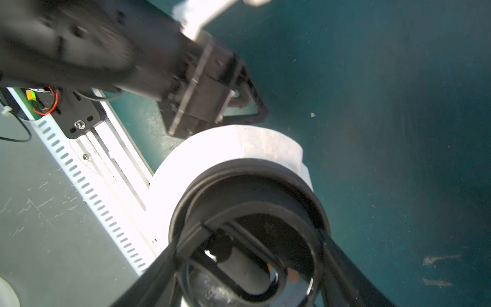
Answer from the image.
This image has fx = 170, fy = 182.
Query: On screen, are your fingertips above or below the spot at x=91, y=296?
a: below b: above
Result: b
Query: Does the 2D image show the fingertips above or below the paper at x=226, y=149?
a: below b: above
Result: a
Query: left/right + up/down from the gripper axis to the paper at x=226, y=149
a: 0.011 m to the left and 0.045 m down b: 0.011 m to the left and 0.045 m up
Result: b
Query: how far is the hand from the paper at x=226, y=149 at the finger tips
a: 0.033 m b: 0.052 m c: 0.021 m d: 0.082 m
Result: b
